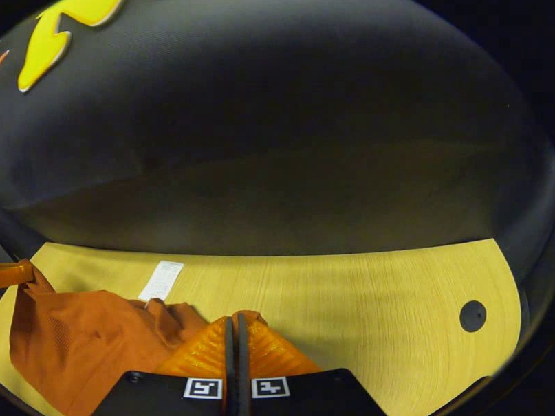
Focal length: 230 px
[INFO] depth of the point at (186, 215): 23.3cm.
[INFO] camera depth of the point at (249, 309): 23.4cm.
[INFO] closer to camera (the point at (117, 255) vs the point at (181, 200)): The point at (181, 200).
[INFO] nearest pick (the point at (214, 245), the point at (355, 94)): The point at (355, 94).
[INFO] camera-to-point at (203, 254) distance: 31.3cm.
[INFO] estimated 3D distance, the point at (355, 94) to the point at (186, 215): 21.3cm.
